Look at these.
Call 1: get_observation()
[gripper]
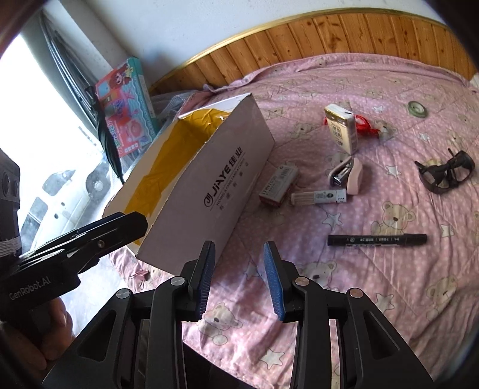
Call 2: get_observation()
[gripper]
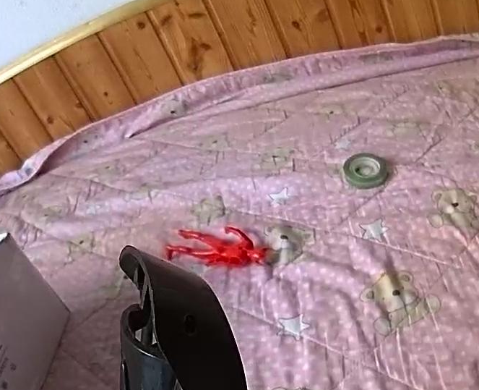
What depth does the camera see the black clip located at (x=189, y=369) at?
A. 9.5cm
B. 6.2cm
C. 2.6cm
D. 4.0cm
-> A
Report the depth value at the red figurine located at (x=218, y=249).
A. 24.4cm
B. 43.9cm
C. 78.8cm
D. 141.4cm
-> B
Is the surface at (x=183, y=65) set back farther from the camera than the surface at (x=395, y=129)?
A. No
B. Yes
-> B
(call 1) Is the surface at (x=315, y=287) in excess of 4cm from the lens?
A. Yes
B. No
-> A
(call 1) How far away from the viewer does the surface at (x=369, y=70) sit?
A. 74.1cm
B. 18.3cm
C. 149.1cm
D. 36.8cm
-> D
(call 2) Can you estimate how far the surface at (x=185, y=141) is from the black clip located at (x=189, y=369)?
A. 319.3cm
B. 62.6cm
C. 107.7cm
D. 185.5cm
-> B
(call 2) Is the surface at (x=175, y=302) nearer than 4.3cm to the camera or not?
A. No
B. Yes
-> A
